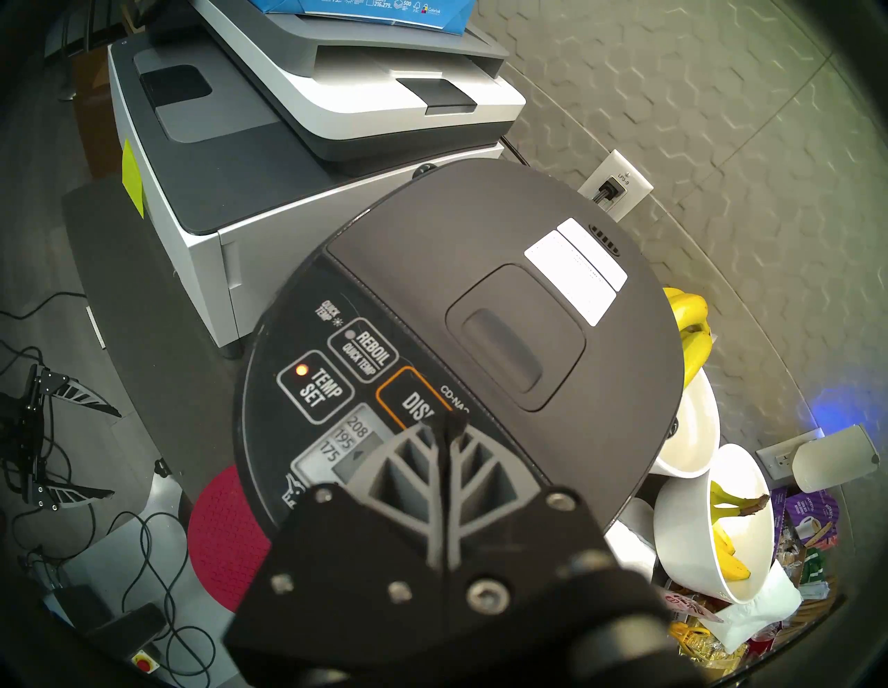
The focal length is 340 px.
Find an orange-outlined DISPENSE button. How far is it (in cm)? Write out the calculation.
Pixel: (405, 395)
Edges: (392, 418), (429, 384)
Size in the image = sqrt((429 - 392)**2 + (418 - 384)**2) = 50 px
Physical size ~ 1.8 cm
Depth = focal length * physical size / size in the image = 340 * 1.8 / 50 = 12.2 cm
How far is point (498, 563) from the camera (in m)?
0.06
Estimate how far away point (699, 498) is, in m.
0.36
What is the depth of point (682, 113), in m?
0.34
